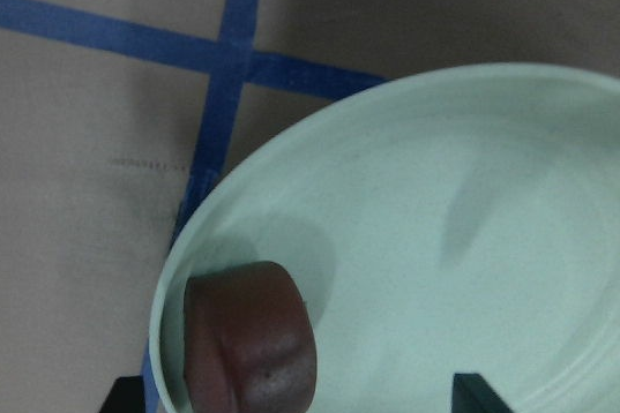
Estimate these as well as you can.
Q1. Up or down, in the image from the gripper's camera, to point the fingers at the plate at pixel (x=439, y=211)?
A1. up

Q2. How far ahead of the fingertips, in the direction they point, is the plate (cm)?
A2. 2.4 centimetres

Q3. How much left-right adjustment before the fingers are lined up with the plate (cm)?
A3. right 5.0 centimetres

